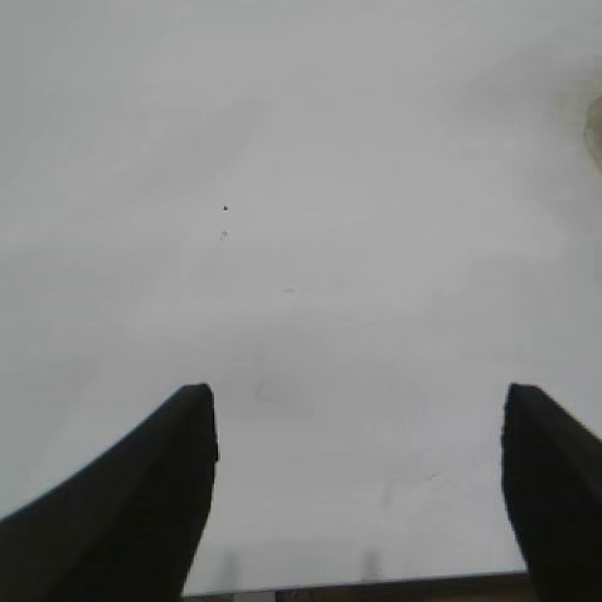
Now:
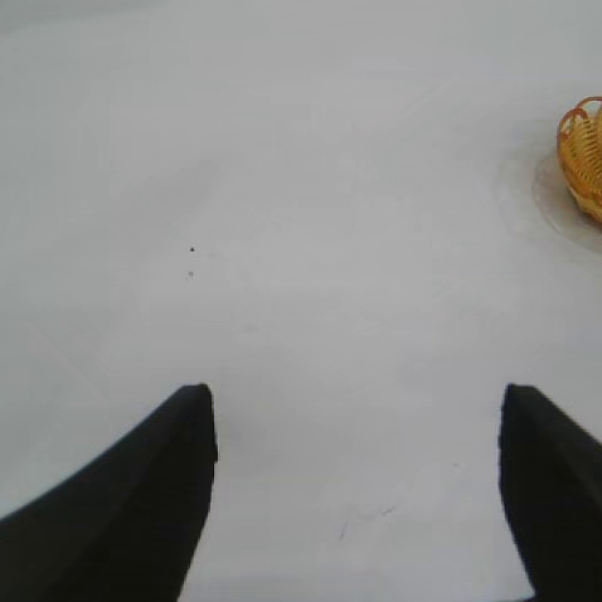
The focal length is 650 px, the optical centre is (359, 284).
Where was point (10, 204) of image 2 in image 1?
[46, 157]
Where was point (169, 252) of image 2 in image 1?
[205, 205]
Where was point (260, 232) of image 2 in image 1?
[297, 184]
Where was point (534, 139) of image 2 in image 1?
[587, 79]
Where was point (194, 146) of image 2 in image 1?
[228, 94]
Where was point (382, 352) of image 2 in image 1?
[423, 308]
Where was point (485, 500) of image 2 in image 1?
hidden
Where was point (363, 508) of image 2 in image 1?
[405, 467]
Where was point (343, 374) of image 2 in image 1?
[383, 331]
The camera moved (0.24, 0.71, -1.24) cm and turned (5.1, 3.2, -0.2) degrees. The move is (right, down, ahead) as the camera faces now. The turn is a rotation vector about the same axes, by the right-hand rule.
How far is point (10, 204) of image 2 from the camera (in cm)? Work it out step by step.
In image 1: (46, 157)
Lens distortion: small
With the camera's turn undone = (46, 157) rotated by (-5.1, -3.2, 0.2) degrees = (5, 212)
Shift in y = 212 − 204 = 8 px, too small to triangulate
Depth by eye ≈ 45.5 cm
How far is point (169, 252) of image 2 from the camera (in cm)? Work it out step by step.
In image 1: (205, 205)
Lens distortion: small
With the camera's turn undone = (205, 205) rotated by (-5.1, -3.2, 0.2) degrees = (167, 262)
Shift in y = 262 − 252 = 10 px
Pixels from centre = 262 − 284 = -22 px
Depth = (focal length × move down − pixels from centre × move ahead) / shift = (650 × 0.71 − (-22) × (-1.24)) / 10 = (461.5 − 27.28) / 10 = 434.22 / 10 = 43.4 cm
